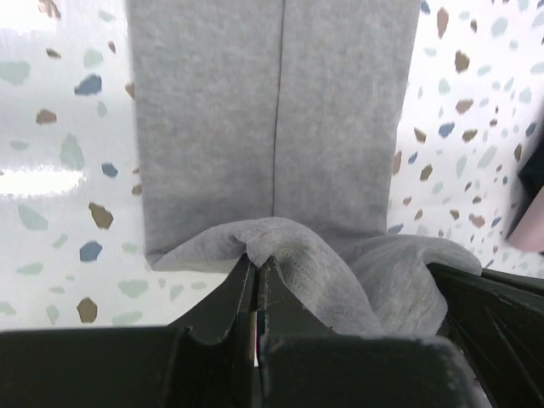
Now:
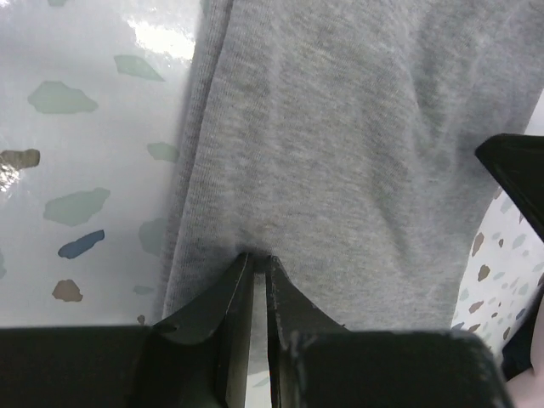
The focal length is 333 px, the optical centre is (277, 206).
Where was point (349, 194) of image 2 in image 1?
out of view
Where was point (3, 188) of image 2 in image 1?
out of view
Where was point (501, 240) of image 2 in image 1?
[473, 21]
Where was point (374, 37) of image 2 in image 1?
out of view
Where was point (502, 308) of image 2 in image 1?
[502, 117]
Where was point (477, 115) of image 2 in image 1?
out of view
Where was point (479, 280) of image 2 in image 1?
[458, 70]
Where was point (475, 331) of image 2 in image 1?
[473, 140]
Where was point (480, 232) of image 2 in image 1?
[441, 7]
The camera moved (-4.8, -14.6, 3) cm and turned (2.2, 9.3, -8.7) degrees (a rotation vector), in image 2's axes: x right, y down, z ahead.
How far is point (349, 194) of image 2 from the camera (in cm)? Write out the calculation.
In image 1: out of view, so can't triangulate
Depth ~ 16.1 cm
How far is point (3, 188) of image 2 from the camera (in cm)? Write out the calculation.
In image 1: out of view, so can't triangulate
Depth ~ 10.1 cm
